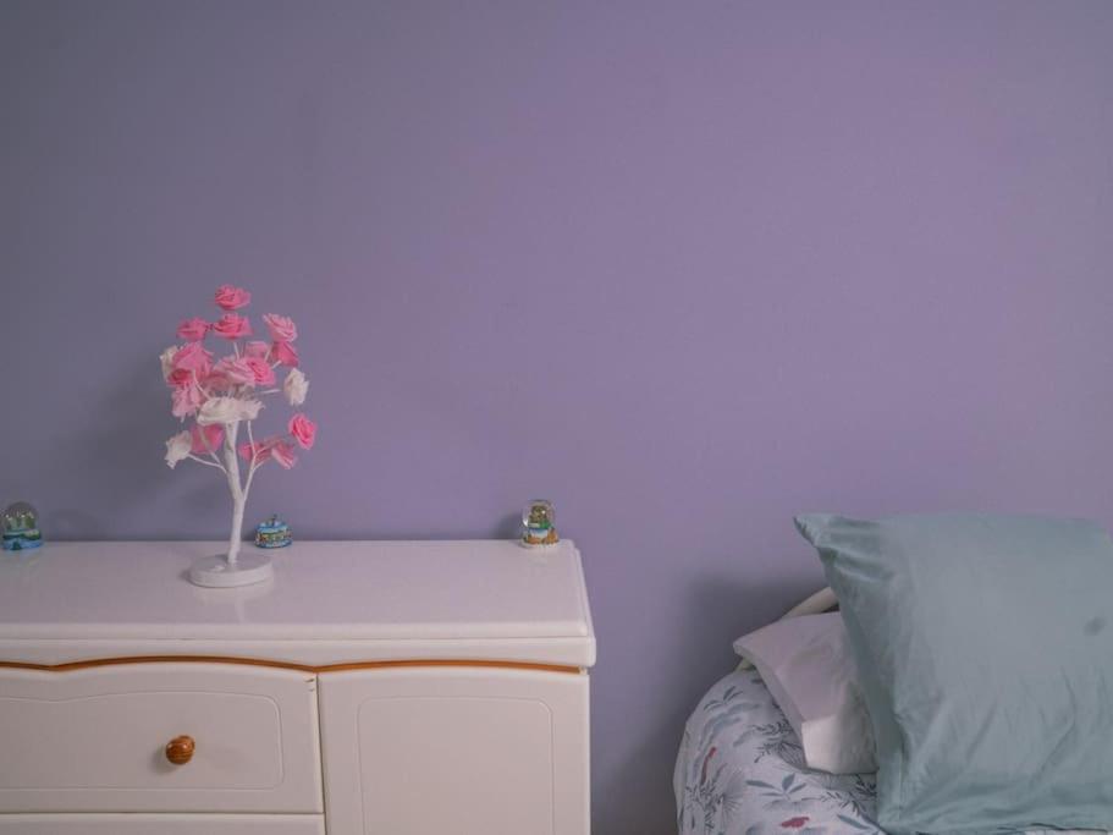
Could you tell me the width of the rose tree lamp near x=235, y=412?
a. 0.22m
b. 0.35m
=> a
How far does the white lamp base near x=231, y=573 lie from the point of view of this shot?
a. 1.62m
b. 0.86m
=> a
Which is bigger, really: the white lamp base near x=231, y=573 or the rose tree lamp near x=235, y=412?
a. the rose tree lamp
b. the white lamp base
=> a
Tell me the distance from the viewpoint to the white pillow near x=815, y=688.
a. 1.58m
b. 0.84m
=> a
